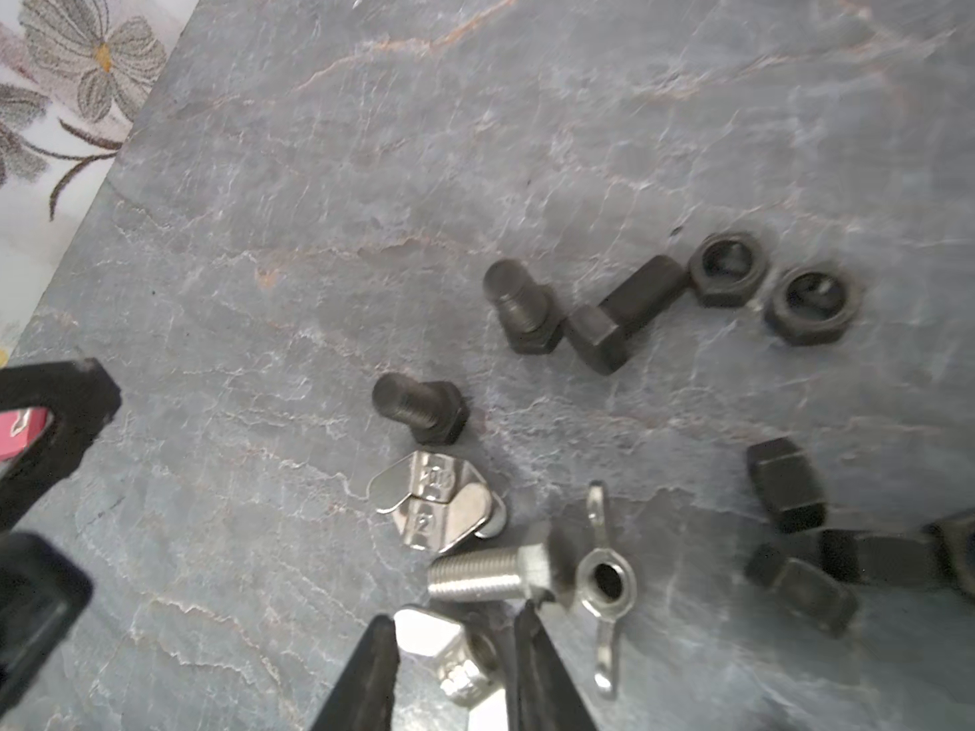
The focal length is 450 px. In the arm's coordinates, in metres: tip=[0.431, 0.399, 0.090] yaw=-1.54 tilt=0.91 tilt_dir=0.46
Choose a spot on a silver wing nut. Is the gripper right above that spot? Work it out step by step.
Silver wing nut: at (462, 668)
Spot straight below the gripper: (545, 605)
Gap right in the image ≈ -0.025 m
Gap up in the image ≈ -0.018 m
Image right, in the arm's axes = (cos(yaw), sin(yaw)) = (cos(-1.54), sin(-1.54)) = (0.031, -1.000)
Image up, in the arm's axes = (-sin(yaw), cos(yaw)) = (1.000, 0.031)
Move = gap right × image right + gap up × image up = -0.025 × (0.031, -1.000) + (-0.018) × (1.000, 0.031) = (-0.019, 0.024) m
Target = tip + move = (0.431, 0.399) + (-0.019, 0.024) = (0.412, 0.423) m
Length of the move = √((-0.019)² + 0.024²) = 0.031 m
Lined up (within 0.02 m)? 0.031 ≥ 0.02, so no
